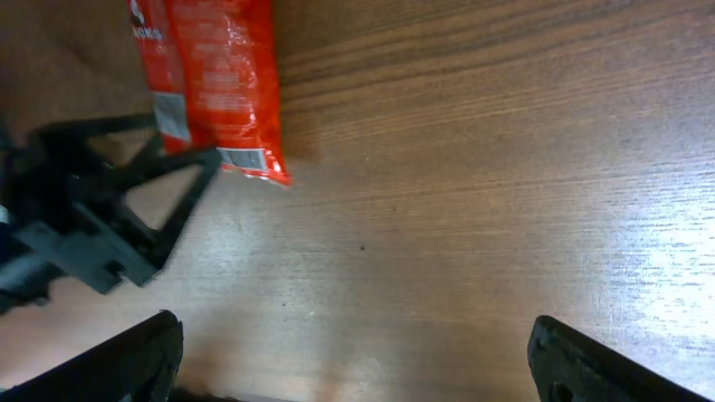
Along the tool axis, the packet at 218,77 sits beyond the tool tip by 16.0 cm.
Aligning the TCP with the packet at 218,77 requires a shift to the left.
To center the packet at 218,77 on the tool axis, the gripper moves 8.4 cm to the left and 4.8 cm up.
